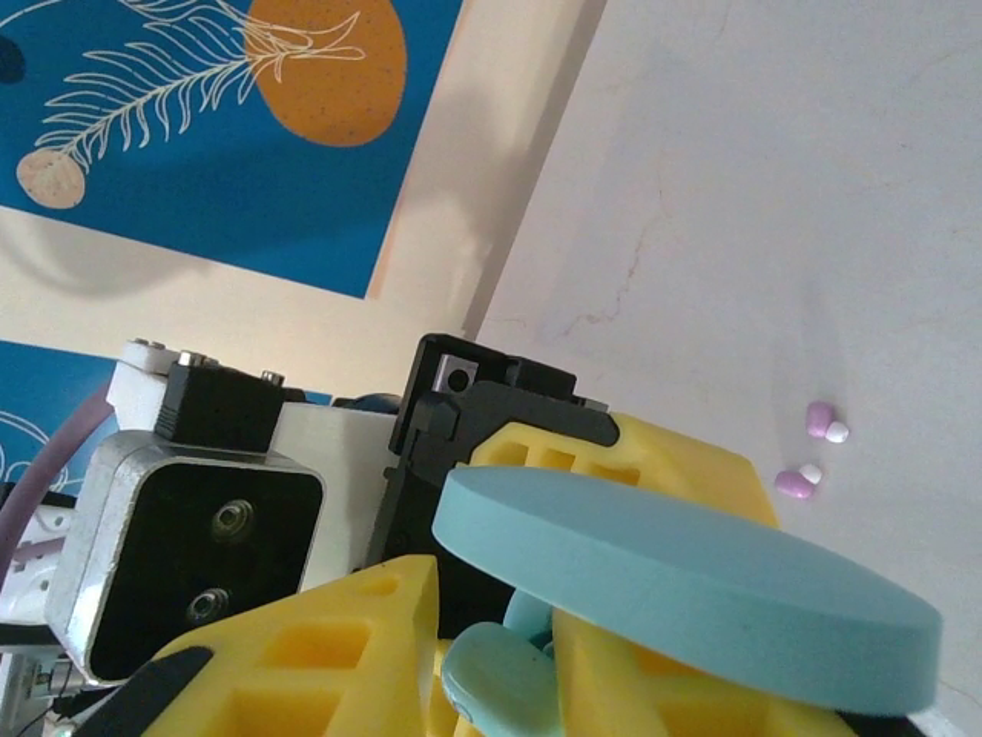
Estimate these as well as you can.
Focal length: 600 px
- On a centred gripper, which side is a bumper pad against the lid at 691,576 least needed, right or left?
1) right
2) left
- 2
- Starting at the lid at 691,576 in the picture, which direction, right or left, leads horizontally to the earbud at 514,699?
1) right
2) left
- 2
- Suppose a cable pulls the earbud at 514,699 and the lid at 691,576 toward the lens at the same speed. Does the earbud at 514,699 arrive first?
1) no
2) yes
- 1
